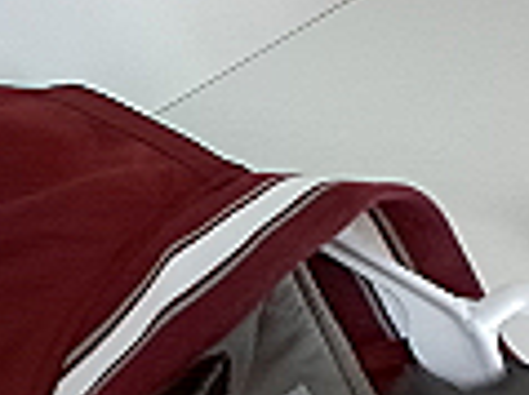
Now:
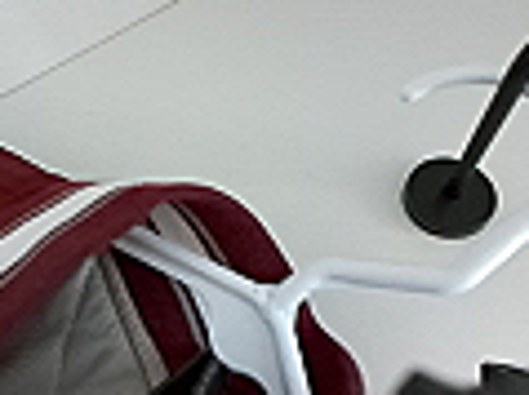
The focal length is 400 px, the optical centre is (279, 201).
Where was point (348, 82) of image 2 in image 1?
[503, 106]
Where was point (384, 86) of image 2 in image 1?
out of view
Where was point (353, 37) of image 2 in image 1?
[509, 58]
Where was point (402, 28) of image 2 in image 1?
out of view
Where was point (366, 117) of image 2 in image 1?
[522, 145]
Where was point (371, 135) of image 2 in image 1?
[527, 164]
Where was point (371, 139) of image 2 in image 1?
[527, 169]
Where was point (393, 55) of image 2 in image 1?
out of view
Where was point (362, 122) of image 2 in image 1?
[518, 149]
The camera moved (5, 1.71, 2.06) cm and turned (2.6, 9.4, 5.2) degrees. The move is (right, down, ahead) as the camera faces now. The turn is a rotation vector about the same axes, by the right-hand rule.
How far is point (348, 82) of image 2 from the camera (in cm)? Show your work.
Same point in image 1: (503, 106)
Lens distortion: small
Corrected for the turn = (503, 106) rotated by (-2.6, -9.4, -5.2) degrees = (414, 116)
Parallax in x = 414 - 348 = 66 px
Pixels from centre = 414 - 279 = 135 px
Depth = (focal length * move right - pixels from centre * move ahead) / parallax = (400 * 5 - 135 * 2.06) / 66 = (2000 - 278.1) / 66 = 1721.9 / 66 = 26.1 cm
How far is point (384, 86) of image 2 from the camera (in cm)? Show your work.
Same point in image 1: out of view, so can't triangulate
Estimated depth ~ 25.4 cm
